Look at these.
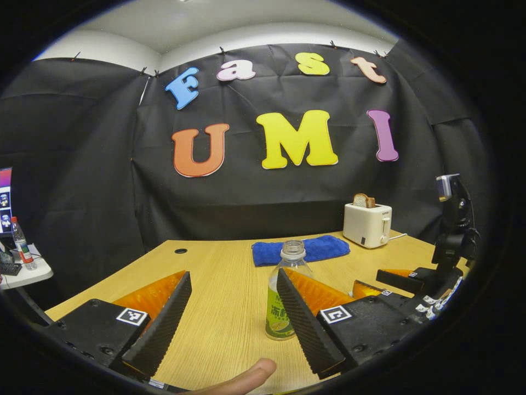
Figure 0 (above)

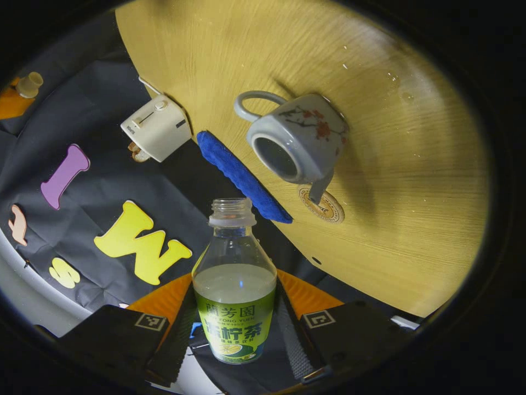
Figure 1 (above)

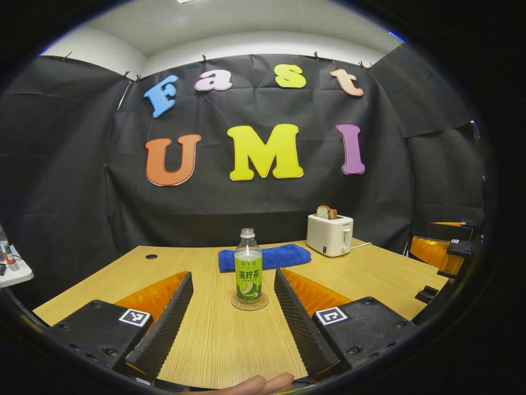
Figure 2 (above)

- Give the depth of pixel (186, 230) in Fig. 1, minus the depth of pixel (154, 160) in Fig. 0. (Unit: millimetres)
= -149
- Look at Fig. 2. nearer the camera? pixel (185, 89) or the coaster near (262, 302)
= coaster near (262, 302)
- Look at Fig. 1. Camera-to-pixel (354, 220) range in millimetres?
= 232
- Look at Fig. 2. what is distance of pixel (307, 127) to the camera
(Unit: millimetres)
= 771
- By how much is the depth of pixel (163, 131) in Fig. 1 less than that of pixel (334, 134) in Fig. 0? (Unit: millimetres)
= 346
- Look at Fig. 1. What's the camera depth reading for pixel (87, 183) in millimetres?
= 386
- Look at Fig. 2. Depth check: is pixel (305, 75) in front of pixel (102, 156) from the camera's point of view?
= no
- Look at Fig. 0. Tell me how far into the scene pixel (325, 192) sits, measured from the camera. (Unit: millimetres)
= 696
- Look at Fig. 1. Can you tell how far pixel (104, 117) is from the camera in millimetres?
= 354
